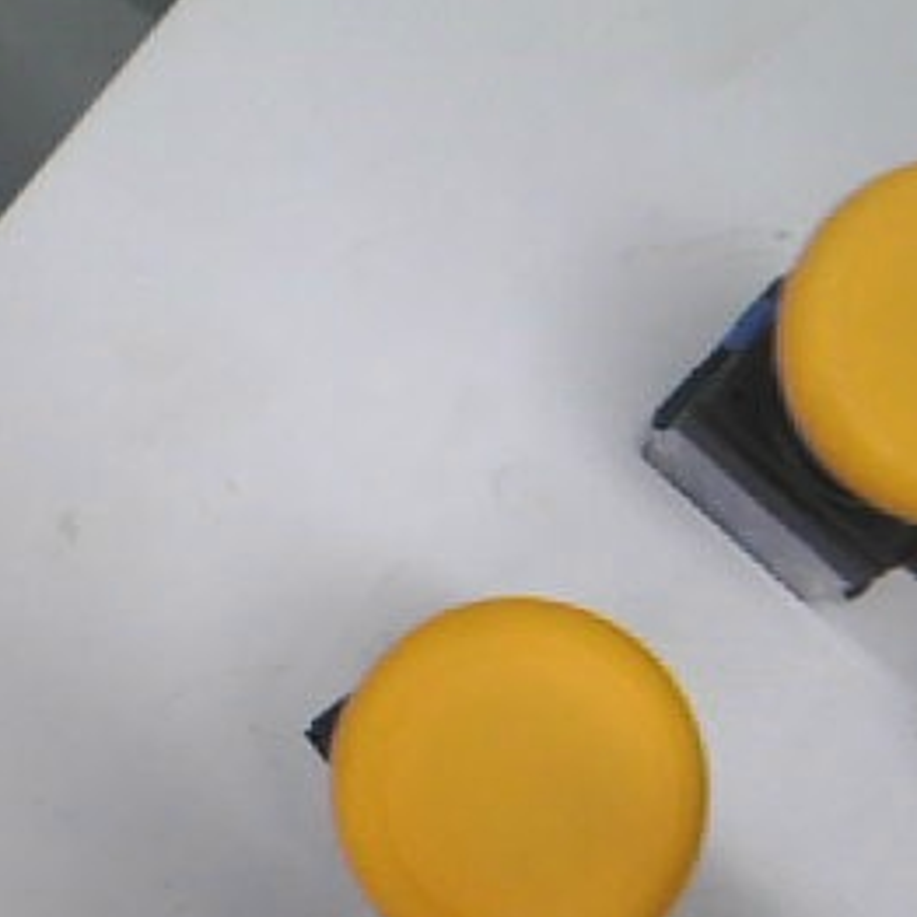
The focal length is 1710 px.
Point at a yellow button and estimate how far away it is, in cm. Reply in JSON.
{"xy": [516, 750], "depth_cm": 17.0}
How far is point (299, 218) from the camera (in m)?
0.249
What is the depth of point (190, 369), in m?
0.247
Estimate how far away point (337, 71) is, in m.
0.251
